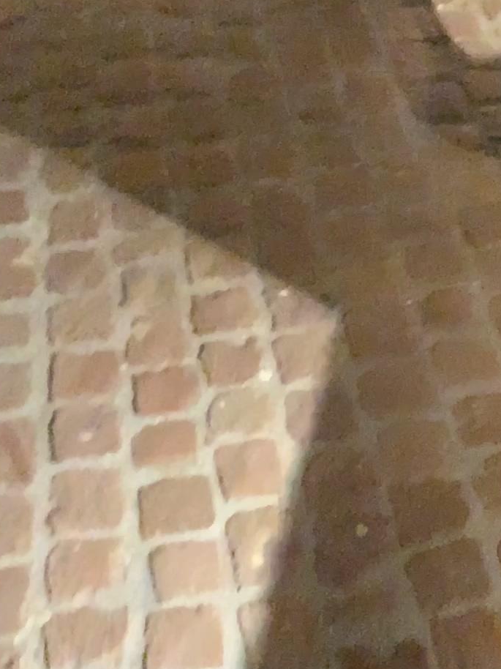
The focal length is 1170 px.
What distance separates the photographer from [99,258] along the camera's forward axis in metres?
1.81

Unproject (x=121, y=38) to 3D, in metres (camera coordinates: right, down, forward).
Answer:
(-0.24, -0.55, 2.15)

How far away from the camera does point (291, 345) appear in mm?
1688

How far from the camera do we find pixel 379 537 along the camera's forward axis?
58.5 inches

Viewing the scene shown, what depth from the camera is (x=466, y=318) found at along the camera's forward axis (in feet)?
5.60

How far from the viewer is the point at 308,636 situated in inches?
55.5

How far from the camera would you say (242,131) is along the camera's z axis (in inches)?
78.2

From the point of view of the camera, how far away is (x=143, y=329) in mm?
1719

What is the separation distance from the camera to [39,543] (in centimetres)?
150

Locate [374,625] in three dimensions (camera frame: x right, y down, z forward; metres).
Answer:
(0.15, 0.34, 1.42)

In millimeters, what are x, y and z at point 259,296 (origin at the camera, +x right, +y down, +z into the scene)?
(13, -57, 1750)

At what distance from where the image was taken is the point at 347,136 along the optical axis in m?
1.98
